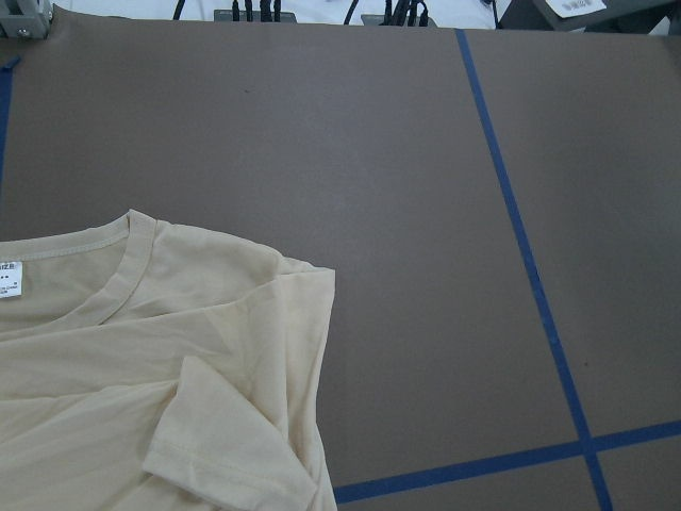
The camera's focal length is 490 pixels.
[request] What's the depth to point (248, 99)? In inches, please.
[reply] It's about 16.4 inches away.
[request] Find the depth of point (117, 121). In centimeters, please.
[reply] Roughly 38.6 centimeters from the viewpoint.
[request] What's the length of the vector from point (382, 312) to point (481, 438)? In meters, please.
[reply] It comes to 0.110 meters.
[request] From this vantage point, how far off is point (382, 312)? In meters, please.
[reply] 0.365 meters, roughly.
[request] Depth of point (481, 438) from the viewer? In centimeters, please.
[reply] 34.3 centimeters or so.
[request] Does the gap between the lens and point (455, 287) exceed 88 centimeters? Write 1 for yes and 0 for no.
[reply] 0
